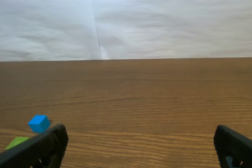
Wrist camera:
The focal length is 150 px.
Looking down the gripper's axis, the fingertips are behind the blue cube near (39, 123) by 16.6 centimetres.
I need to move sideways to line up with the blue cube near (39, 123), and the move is 21.6 centimetres left.
